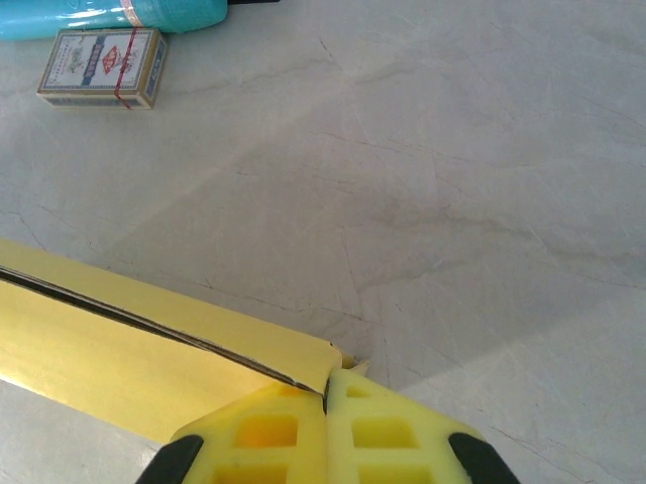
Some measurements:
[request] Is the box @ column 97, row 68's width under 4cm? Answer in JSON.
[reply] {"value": false}
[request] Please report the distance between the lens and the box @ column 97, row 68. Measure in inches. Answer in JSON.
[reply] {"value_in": 11.7}
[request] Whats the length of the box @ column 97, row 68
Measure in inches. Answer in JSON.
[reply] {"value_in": 3.5}
